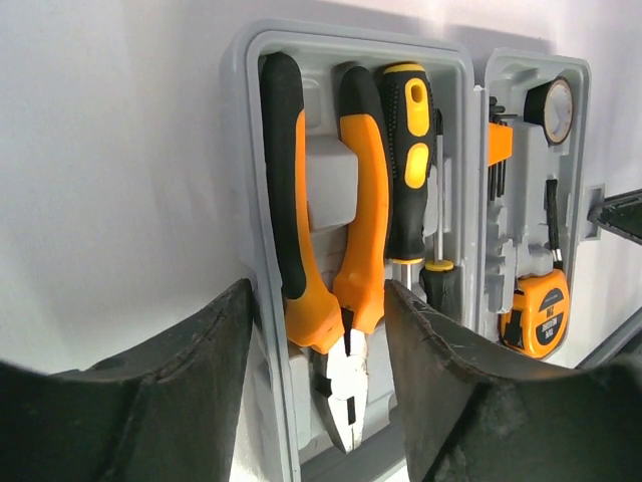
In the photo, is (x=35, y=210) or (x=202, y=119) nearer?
(x=35, y=210)

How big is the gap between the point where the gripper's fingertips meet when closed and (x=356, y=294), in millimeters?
18

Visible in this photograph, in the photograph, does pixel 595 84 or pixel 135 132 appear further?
pixel 595 84

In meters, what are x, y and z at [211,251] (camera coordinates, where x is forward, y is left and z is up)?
(0.145, 0.042, -0.004)

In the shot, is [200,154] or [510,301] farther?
[510,301]

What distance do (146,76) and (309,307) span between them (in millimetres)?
94

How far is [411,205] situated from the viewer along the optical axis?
6.57 inches

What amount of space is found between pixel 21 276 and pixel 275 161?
0.082 m

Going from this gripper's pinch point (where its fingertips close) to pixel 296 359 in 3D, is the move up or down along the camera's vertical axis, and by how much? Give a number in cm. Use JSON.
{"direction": "down", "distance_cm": 2.7}

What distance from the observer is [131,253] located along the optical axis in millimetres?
129

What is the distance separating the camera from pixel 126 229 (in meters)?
0.127

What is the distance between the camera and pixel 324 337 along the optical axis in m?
0.147

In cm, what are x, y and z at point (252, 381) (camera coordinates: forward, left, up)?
(16.4, 3.0, -5.9)

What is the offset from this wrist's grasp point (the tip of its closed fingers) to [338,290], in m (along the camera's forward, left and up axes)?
(0.014, -0.008, -0.002)

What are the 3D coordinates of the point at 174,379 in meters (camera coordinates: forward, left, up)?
(0.072, 0.028, -0.025)

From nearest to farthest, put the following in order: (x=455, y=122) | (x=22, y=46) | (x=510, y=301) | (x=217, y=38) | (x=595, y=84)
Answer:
1. (x=22, y=46)
2. (x=217, y=38)
3. (x=455, y=122)
4. (x=510, y=301)
5. (x=595, y=84)

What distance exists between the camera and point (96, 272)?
124 mm

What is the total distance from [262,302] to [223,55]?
8.5cm

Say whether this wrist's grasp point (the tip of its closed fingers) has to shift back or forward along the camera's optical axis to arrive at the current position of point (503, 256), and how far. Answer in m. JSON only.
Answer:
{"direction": "forward", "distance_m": 0.082}

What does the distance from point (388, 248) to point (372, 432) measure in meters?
0.098

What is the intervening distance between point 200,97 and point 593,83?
1.053ft

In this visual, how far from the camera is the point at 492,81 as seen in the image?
0.214 meters

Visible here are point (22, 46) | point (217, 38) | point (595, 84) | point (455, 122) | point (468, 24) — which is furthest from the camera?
point (595, 84)

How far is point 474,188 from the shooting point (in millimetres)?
195

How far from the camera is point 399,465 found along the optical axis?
0.643ft

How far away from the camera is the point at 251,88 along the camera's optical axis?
0.116m
